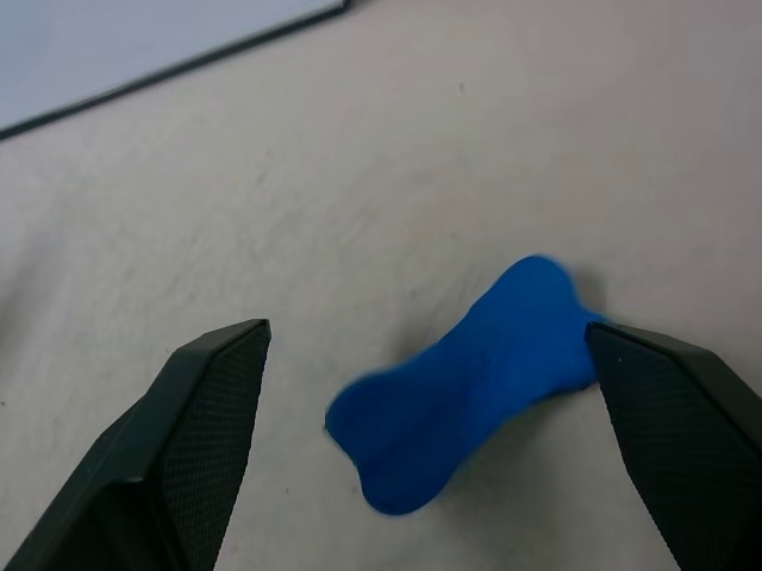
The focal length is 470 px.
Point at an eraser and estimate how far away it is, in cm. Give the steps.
Position in the image: (469, 381)
Opposite edges: (356, 467), (582, 302)
Apparent size = sqrt((582 - 356)^2 + (467 - 302)^2) = 280 px
Physical size: about 7.3 cm
Distance = focal length * physical size / apparent size = 470 * 7.3 / 280 = 12.3 cm
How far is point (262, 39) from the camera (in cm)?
20.8
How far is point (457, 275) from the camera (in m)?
0.14
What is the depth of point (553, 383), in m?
0.12
